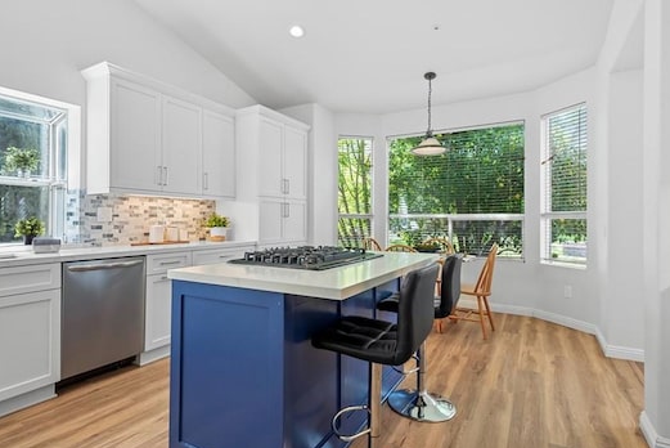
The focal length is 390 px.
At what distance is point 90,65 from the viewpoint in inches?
129

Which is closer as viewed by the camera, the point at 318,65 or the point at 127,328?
the point at 127,328

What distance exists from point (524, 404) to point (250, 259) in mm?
1992

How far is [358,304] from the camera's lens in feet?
7.05

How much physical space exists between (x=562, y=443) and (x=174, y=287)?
216cm

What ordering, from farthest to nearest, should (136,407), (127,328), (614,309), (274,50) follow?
(274,50)
(614,309)
(127,328)
(136,407)

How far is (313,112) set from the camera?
5274mm

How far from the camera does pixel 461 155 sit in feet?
17.5

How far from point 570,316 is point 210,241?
13.3 feet

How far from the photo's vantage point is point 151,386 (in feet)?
8.82

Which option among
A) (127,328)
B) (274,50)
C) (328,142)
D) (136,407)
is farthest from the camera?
(328,142)

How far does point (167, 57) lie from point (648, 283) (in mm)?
4402

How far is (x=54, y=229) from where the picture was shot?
3203mm

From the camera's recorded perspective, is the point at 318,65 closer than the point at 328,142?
Yes

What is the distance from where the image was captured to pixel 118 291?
283cm

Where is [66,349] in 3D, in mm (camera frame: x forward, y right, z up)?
(2503, -1804, -840)

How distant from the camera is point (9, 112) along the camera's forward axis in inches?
114

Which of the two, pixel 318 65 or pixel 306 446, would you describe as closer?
pixel 306 446

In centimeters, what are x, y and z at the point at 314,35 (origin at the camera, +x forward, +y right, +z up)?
(399, -22, 192)

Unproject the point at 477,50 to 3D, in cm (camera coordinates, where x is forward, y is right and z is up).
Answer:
(402, 141, 173)

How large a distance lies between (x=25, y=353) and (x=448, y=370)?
9.66 feet

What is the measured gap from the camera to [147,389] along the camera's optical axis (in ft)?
8.67

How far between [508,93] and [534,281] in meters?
2.31
